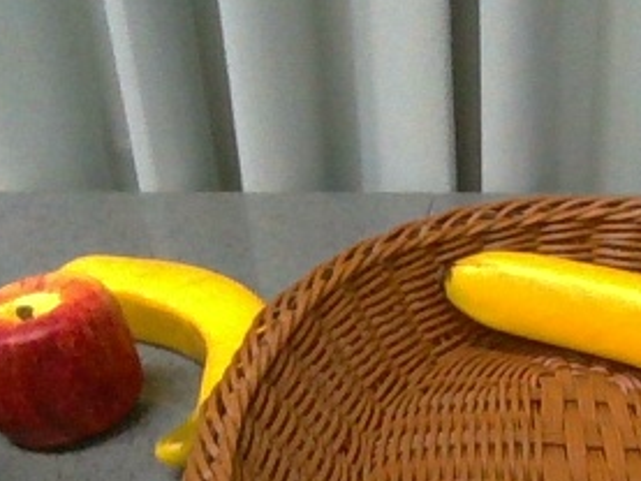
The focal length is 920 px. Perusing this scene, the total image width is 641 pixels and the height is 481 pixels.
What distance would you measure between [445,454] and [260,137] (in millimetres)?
375

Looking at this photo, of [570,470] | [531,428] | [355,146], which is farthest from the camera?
[355,146]

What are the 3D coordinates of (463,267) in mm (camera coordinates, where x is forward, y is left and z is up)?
(413, -65, -12)

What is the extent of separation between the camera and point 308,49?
67.2 centimetres

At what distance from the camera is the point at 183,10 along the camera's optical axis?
67.8 centimetres

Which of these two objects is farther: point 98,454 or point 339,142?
point 339,142

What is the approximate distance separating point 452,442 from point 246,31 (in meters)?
0.379

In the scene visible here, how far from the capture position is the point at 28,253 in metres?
0.610

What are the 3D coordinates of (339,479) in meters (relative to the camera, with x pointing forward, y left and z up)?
(0.334, -0.007, -0.088)

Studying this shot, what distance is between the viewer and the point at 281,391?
32.9 centimetres

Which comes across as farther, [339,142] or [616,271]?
[339,142]

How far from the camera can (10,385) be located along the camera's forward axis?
387mm

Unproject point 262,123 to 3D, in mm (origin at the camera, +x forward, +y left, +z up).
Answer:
(680, 38, 80)

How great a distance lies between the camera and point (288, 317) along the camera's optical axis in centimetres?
35.3

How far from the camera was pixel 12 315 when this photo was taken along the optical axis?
394mm

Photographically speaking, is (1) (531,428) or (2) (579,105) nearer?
(1) (531,428)

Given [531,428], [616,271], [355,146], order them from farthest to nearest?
[355,146] → [616,271] → [531,428]

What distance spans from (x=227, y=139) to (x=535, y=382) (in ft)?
1.240

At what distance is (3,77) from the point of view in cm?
70.0

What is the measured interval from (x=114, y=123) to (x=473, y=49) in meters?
0.270

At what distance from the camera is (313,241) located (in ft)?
1.966

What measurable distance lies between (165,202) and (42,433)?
30.5 cm

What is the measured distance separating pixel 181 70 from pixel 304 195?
120 mm
